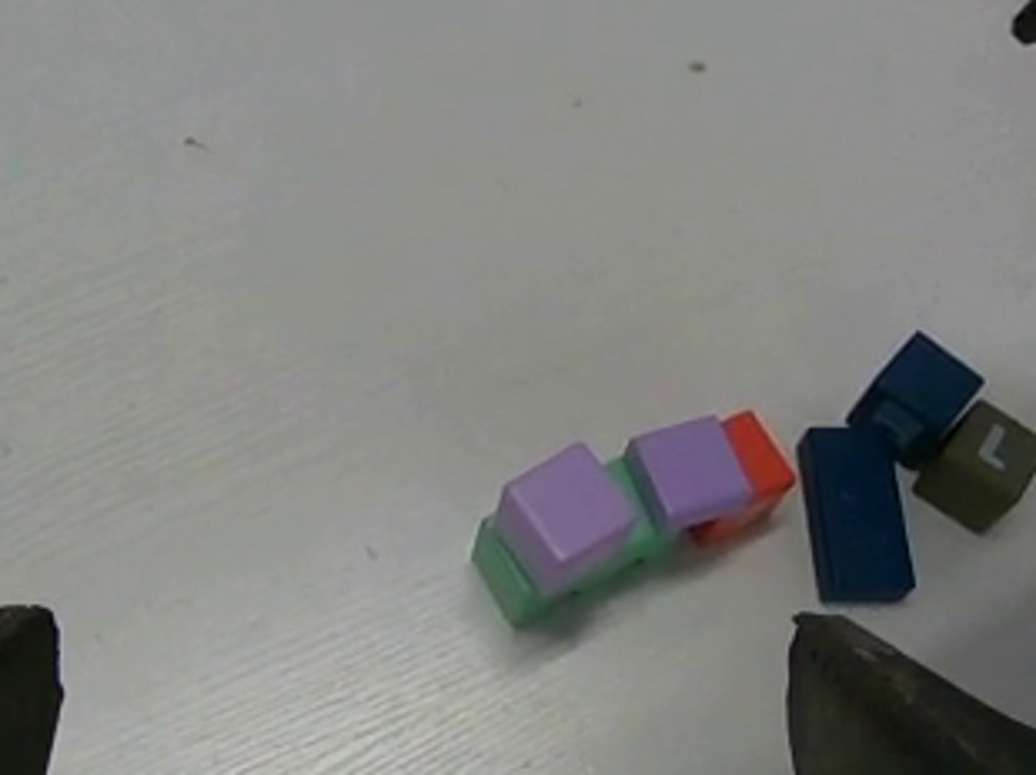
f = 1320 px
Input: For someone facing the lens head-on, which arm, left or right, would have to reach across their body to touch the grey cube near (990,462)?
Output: right
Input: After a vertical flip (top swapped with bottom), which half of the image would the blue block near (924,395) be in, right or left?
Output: right
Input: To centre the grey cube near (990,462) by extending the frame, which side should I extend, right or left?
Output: right
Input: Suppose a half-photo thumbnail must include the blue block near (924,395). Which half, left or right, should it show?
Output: right
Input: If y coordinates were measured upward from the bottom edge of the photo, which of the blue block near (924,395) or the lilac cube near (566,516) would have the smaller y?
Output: the lilac cube
